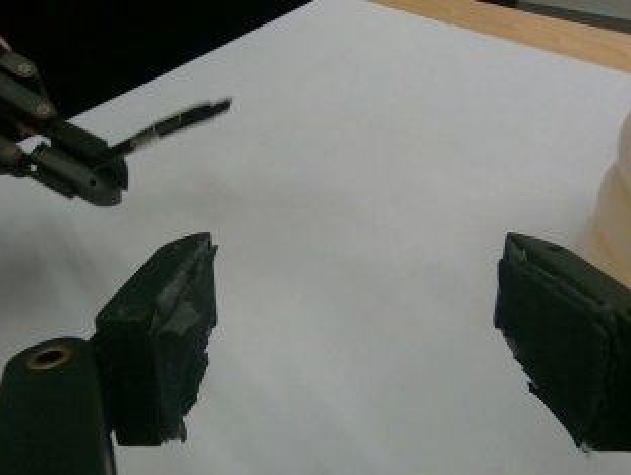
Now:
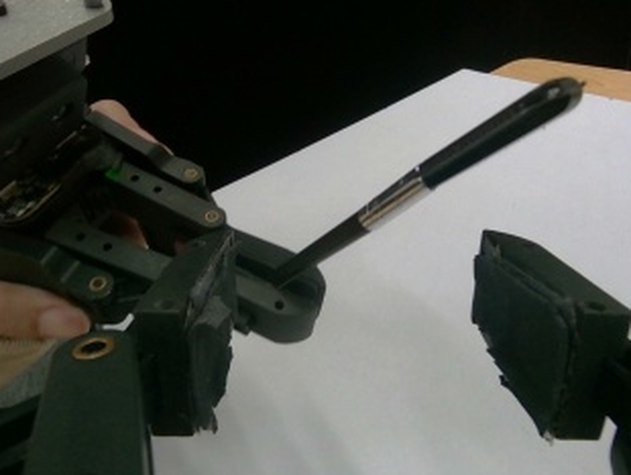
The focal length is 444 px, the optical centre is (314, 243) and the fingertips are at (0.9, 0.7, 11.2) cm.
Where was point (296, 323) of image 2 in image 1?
[107, 196]
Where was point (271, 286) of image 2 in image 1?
[87, 169]
